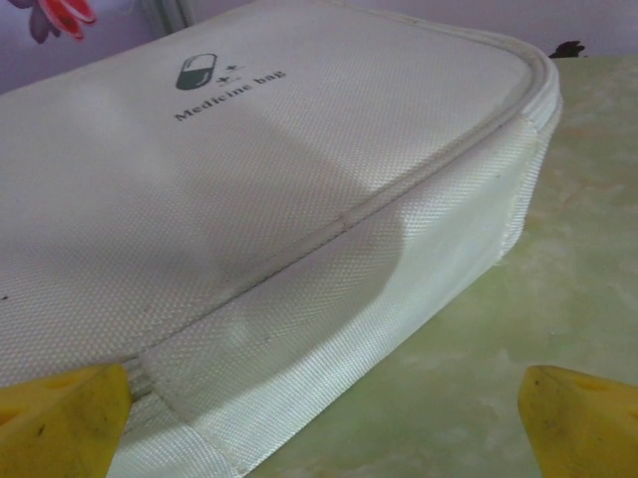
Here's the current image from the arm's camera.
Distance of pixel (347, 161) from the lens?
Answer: 128 millimetres
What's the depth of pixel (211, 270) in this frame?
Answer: 104 millimetres
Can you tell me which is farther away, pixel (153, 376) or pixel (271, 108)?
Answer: pixel (271, 108)
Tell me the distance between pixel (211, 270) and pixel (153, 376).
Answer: 29 millimetres
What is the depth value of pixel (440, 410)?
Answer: 162 millimetres
